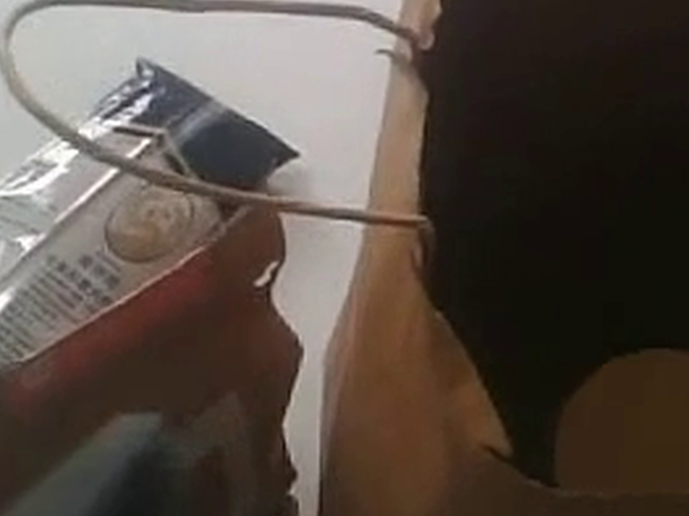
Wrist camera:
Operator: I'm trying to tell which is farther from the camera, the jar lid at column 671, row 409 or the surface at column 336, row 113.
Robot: surface at column 336, row 113
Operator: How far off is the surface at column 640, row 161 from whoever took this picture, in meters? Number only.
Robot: 0.473
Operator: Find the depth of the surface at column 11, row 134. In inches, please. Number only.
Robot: 25.5
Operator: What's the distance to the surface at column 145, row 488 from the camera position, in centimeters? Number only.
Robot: 10.9
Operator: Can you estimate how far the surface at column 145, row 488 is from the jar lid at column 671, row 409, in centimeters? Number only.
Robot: 31.6
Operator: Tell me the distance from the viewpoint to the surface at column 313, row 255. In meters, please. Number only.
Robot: 0.619
